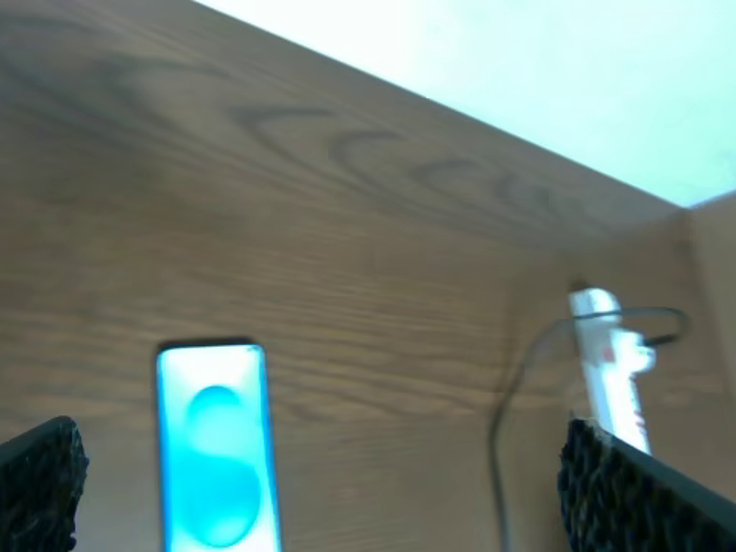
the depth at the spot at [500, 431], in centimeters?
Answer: Approx. 50.6 cm.
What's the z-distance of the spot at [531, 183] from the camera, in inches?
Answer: Approx. 26.4 in.
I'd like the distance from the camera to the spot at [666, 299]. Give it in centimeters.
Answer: Approx. 82.3 cm.
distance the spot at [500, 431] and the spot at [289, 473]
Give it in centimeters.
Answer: Approx. 24.1 cm.
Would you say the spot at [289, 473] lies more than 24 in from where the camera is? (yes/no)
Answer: No.
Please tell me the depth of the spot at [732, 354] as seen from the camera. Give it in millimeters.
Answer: Approx. 892 mm.
